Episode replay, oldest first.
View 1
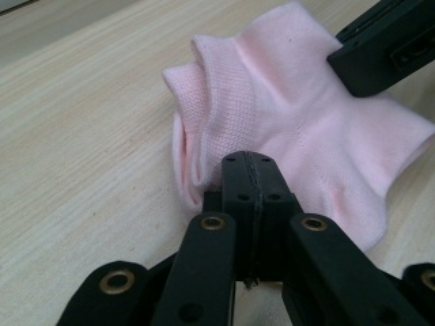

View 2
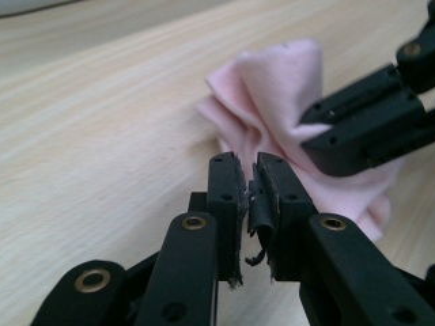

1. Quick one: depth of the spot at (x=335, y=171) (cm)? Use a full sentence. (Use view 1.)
The camera is separated from the spot at (x=335, y=171) by 9.8 cm.
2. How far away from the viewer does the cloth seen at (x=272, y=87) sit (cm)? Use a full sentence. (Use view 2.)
The range from the camera to the cloth seen at (x=272, y=87) is 10.9 cm.
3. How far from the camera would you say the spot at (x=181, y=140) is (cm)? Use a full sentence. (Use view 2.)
The camera sees the spot at (x=181, y=140) at a depth of 14.2 cm.
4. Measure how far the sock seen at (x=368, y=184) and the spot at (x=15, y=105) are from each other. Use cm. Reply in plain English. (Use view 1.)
Straight-line distance, the sock seen at (x=368, y=184) to the spot at (x=15, y=105): 15.6 cm.
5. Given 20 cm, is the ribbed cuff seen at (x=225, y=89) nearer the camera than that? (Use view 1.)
Yes.
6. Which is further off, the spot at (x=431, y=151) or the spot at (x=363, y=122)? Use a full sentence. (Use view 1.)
In terms of distance to the camera, between the spot at (x=431, y=151) and the spot at (x=363, y=122) the larger belongs to the spot at (x=431, y=151).
